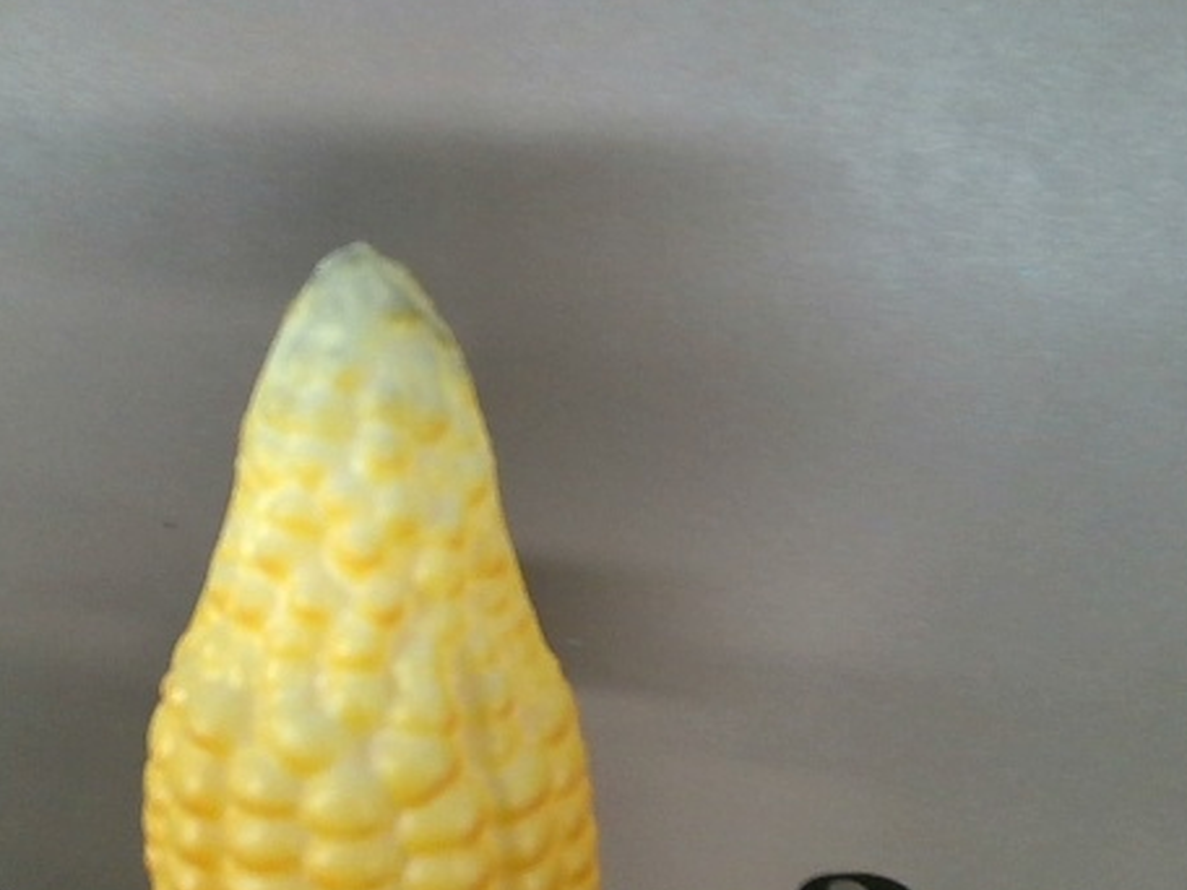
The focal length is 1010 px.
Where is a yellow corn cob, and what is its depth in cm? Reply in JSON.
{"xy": [376, 836], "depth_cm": 8.7}
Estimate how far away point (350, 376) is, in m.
0.094
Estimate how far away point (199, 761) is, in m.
0.090
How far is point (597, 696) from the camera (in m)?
0.242
